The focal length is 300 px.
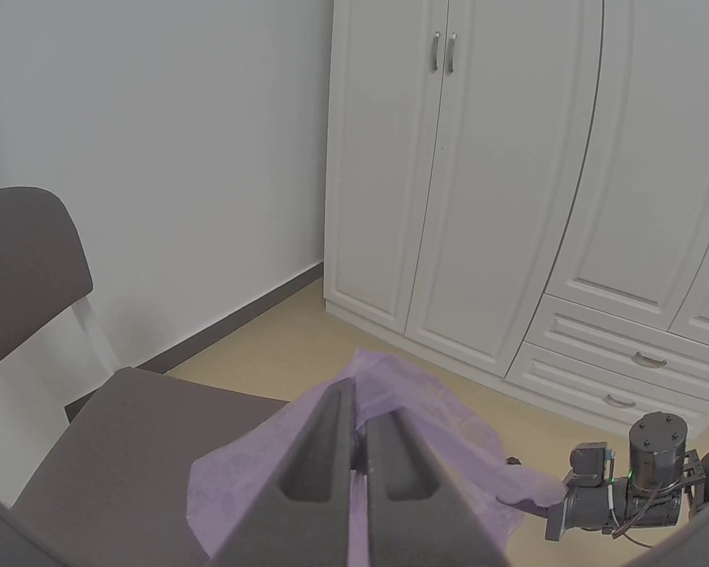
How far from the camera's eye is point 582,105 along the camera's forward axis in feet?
1.674

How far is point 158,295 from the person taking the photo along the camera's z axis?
863 millimetres

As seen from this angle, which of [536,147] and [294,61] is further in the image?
[294,61]

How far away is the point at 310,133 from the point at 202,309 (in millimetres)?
829

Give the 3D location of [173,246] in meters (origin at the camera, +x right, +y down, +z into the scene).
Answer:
(-0.576, -0.102, 0.847)

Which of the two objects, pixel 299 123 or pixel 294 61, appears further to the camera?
pixel 299 123

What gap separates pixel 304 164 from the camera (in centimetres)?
118.0

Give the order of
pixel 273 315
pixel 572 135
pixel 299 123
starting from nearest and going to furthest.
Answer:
pixel 572 135 → pixel 299 123 → pixel 273 315

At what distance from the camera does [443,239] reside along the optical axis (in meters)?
0.891

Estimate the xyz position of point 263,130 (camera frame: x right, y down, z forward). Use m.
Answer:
(-0.330, -0.539, 0.939)

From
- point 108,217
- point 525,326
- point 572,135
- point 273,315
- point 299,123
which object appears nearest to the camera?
point 572,135

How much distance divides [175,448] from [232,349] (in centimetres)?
78.6

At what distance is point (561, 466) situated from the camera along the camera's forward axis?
75.5cm

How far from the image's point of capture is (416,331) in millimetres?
1110

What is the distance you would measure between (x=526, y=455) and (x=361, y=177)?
105.9 cm

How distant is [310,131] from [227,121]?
1.352ft

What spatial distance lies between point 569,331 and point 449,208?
521 mm

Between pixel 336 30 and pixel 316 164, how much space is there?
58.4 cm

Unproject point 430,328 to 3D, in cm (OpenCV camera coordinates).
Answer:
(27.4, 16.9, 107.3)

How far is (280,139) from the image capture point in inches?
40.27

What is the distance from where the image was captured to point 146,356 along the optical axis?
0.897m

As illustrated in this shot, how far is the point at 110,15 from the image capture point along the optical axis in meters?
0.392
